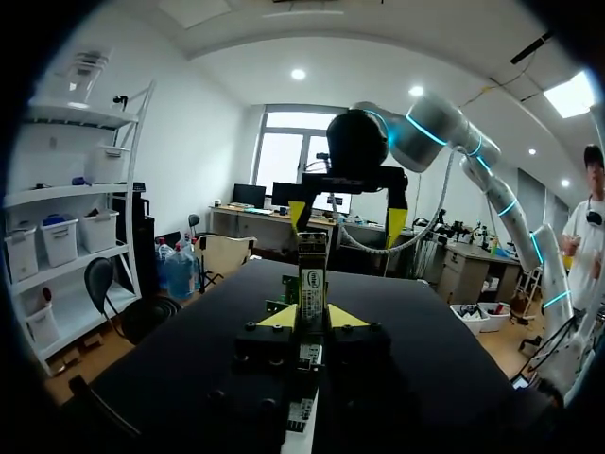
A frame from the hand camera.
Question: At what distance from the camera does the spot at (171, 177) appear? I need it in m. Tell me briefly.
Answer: 1.86 meters or so.

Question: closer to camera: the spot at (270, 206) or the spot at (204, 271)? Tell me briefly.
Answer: Looks like the spot at (204, 271).

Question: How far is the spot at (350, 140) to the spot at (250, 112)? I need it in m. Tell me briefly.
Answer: Best guess: 3.73 meters.

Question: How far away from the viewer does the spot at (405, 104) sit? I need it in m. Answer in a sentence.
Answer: The camera is 2.18 meters from the spot at (405, 104).

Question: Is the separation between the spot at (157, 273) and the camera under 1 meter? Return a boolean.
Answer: false

